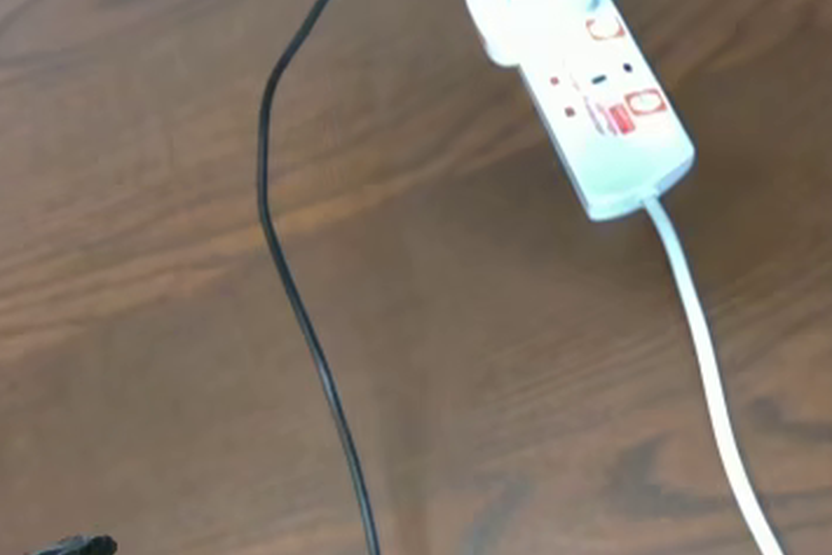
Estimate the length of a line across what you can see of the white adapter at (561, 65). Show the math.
Actual span ≈ 6.7 cm
Opposite edges: (525, 86), (627, 28)
Apparent span = √((627 − 525)² + (86 − 28)²) = 117 px
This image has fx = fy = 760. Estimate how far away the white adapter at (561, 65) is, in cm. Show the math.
Depth = focal length × actual span / apparent span = 760 × 6.7 / 117 = 43.5 cm
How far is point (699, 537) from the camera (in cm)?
36.4
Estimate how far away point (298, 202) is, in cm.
46.6
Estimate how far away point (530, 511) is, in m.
0.383
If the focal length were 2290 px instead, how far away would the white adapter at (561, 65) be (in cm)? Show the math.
Depth = focal length × actual span / apparent span = 2290 × 6.7 / 117 = 131.1 cm
